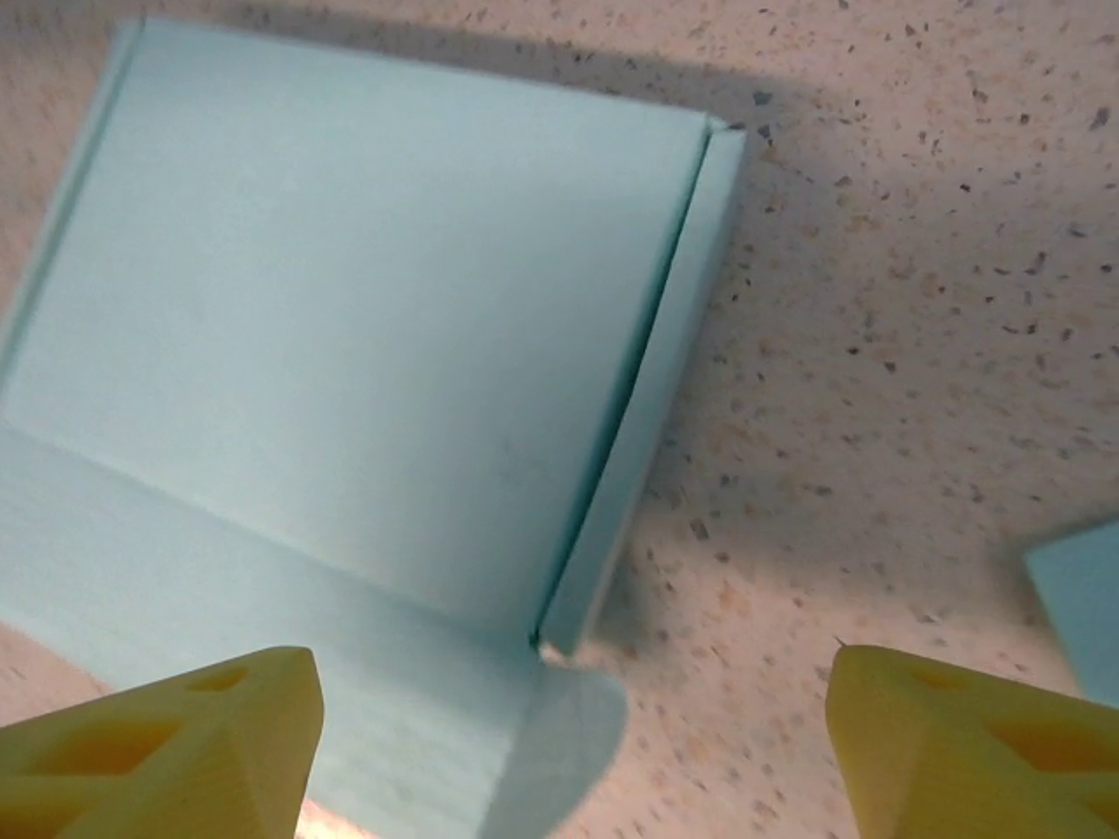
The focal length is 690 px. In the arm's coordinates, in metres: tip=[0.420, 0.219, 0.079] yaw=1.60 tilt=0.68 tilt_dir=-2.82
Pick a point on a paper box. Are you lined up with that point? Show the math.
Paper box: pixel (355, 313)
Where the gripper would land, going straight down: (638, 628)
Gap right in the picture ≈ -0.049 m
Gap up in the picture ≈ 0.064 m
Picture right, in the arm's axes = (cos(yaw), sin(yaw)) = (cos(1.60), sin(1.60)) = (-0.029, 1.000)
Picture up, in the arm's axes = (-sin(yaw), cos(yaw)) = (-1.000, -0.029)
Move = gap right × picture right + gap up × picture up = -0.049 × (-0.029, 1.000) + 0.064 × (-1.000, -0.029) = (-0.063, -0.051) m
New position = tip + move = (0.420, 0.219) + (-0.063, -0.051) = (0.357, 0.168) m
Distance to move = √((-0.063)² + (-0.051)²) = 0.081 m
Lined up (within 0.02 m)? 0.081 ≥ 0.02, so no
